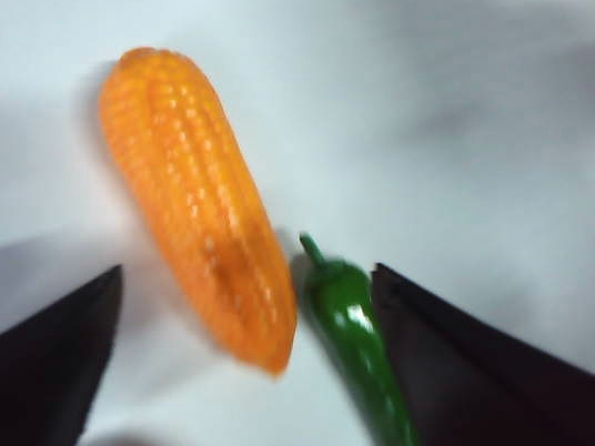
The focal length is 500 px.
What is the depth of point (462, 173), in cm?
29.5
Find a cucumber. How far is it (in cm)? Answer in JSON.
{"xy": [355, 341], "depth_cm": 20.8}
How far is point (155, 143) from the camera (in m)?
0.19
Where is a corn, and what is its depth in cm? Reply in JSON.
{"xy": [194, 246], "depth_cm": 18.9}
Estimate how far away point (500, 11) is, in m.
0.35
